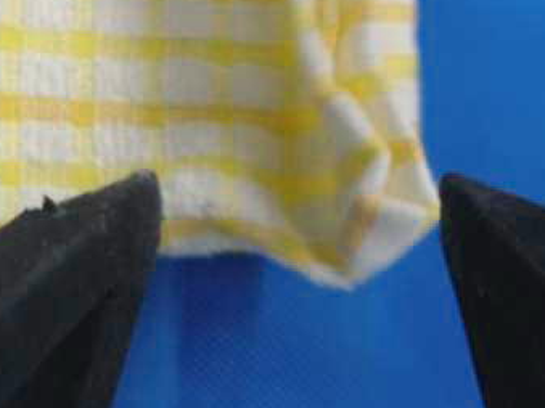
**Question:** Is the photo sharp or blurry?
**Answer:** The photo is rather blurry, with soft edges and little fine detail.

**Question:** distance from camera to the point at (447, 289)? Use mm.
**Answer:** 209

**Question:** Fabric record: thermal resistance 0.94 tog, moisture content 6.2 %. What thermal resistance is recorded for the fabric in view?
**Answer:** The recorded thermal resistance is 0.94 tog.

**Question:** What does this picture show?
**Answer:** A yellow and white checked cloth with a folded corner lies on a blue surface, with two dark gripper fingers at the left and right edges.

